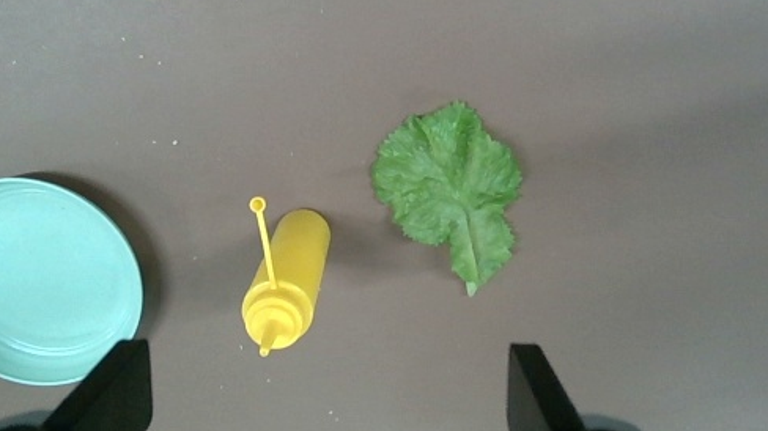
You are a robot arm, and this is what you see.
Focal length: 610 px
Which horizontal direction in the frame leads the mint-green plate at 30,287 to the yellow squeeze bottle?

right

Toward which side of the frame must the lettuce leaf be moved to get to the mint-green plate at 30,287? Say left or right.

left

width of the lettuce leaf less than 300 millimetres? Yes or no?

yes

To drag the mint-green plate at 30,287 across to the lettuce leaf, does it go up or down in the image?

up

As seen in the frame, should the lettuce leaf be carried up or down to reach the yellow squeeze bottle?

down

